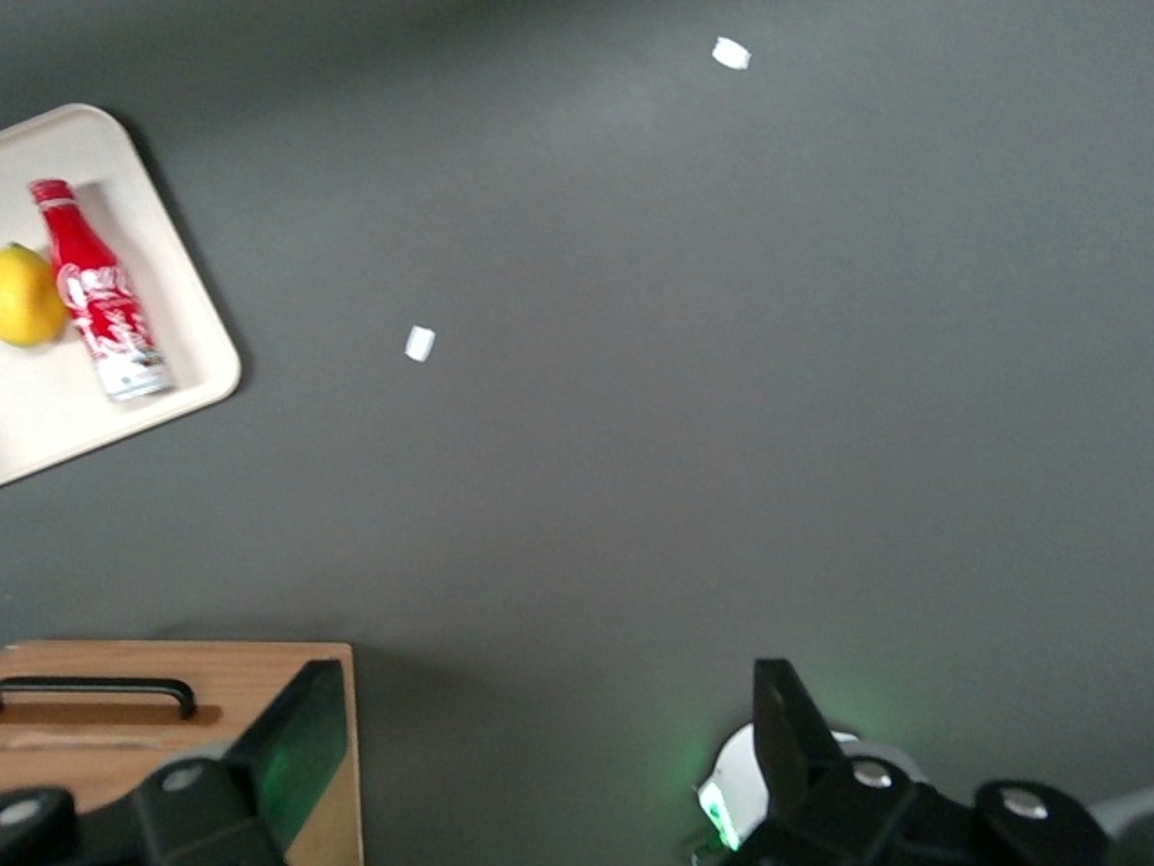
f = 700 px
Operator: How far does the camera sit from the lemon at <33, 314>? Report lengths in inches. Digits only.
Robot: 22.8
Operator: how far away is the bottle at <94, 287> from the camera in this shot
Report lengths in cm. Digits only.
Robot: 57.9
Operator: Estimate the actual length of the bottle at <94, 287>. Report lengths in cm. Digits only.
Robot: 19.1
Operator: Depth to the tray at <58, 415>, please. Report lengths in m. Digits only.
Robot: 0.636
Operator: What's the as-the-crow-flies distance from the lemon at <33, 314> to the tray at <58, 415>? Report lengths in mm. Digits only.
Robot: 103
